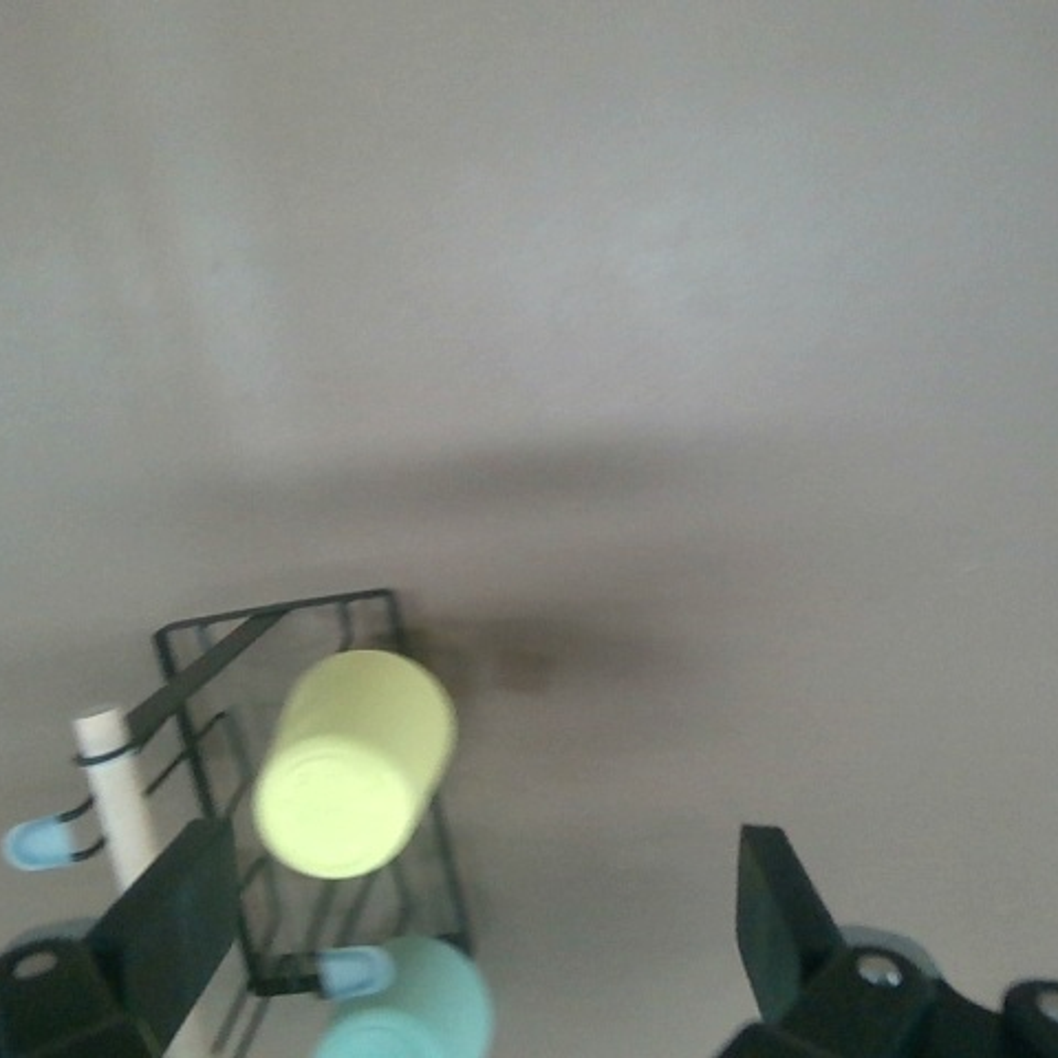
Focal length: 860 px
[request] After a quarter turn to the left, which edge would the yellow tumbler be closer to, the top or bottom?
[reply] bottom
[request] To drag a selection box from the center of the yellow tumbler to the center of the light blue cup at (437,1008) in top-origin pixel coordinates, would the y displacement be positive or negative?
[reply] positive
